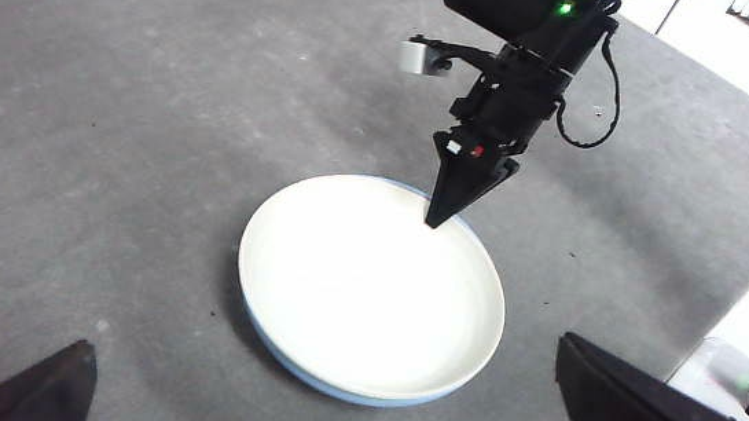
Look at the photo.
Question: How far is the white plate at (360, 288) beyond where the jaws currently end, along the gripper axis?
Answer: about 33.5 centimeters

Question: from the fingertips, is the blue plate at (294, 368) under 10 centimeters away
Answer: nope

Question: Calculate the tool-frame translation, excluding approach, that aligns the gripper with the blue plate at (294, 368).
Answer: 2.5 centimeters left, then 18.5 centimeters down

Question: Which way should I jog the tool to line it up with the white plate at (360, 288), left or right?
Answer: right

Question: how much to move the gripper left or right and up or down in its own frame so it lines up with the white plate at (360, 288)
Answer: 2.4 centimeters right, then 16.5 centimeters down

